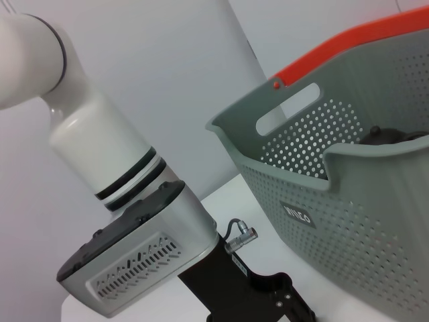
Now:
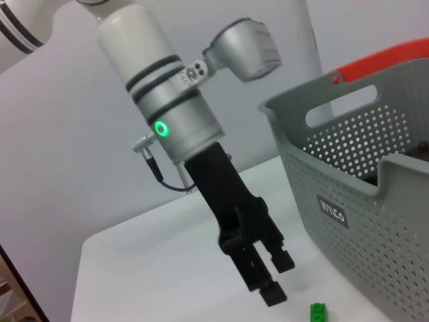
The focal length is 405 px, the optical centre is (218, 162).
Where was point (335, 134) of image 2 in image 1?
[288, 138]
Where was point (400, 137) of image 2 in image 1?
[352, 127]
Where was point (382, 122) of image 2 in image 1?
[331, 116]
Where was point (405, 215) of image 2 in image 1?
[363, 203]
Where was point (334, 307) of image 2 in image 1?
[323, 312]
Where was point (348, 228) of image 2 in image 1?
[316, 228]
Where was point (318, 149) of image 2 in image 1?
[276, 155]
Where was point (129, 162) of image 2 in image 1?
[93, 210]
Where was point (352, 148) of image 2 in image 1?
[309, 148]
